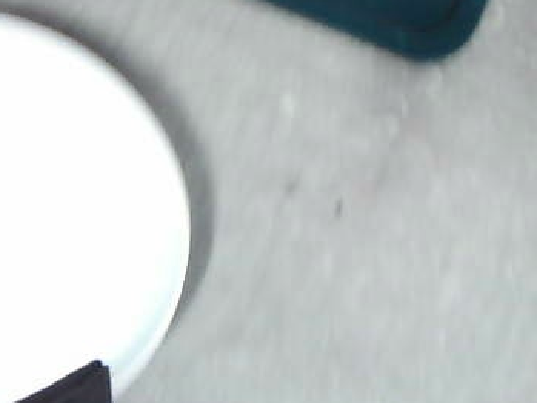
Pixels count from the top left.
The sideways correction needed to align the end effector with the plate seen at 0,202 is sixteen centimetres to the left.
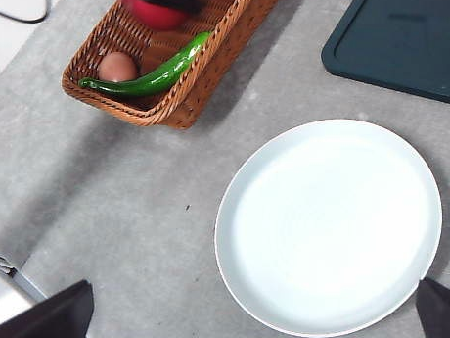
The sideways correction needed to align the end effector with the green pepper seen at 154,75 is eleven centimetres to the left.
